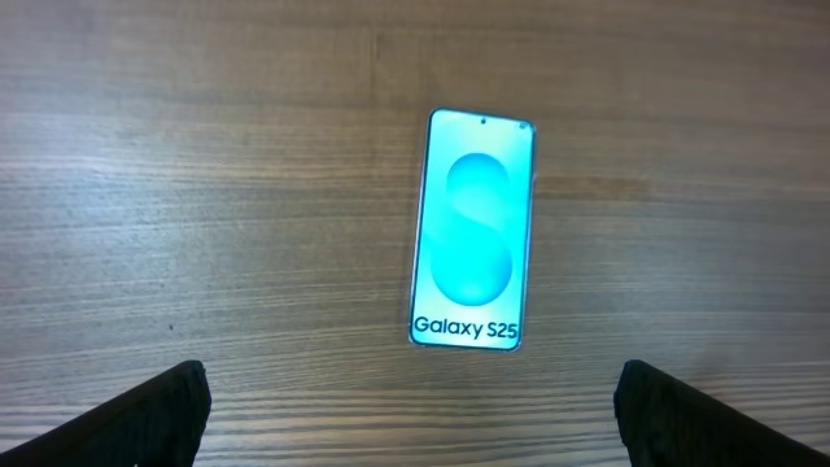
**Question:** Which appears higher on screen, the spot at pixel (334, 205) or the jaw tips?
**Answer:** The spot at pixel (334, 205)

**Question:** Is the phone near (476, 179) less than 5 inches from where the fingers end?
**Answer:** No

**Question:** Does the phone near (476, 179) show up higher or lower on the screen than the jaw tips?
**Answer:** Higher

